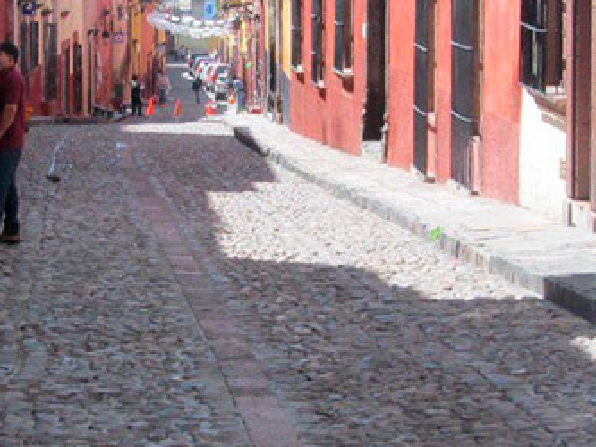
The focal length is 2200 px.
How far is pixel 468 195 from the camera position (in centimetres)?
2089

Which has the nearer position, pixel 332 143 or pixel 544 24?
pixel 544 24

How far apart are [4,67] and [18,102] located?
288 mm

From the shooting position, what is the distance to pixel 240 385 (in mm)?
9981

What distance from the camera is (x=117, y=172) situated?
25.3 meters

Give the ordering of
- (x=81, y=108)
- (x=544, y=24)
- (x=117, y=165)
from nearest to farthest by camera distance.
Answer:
(x=544, y=24)
(x=117, y=165)
(x=81, y=108)

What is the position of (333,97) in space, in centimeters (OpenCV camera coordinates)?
(50, -178, 3111)

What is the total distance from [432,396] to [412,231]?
810 cm

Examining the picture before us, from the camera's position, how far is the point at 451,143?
22.1m

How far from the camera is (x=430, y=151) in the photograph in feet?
76.2

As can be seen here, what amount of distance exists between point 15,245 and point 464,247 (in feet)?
10.9

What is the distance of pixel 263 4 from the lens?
48.2 metres

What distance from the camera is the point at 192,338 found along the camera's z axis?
11.5 m

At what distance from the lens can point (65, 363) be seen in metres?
10.6

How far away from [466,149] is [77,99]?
49539mm

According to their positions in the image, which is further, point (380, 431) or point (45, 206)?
point (45, 206)

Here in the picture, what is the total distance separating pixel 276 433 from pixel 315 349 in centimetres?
228

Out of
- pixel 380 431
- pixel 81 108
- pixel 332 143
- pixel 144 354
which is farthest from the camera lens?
pixel 81 108

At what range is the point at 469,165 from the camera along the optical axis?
21265 mm

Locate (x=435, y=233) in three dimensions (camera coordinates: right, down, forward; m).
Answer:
(1.04, 0.07, 16.74)

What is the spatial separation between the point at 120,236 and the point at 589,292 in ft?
18.1

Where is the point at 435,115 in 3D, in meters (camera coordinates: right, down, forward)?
(1.43, -1.13, 23.02)
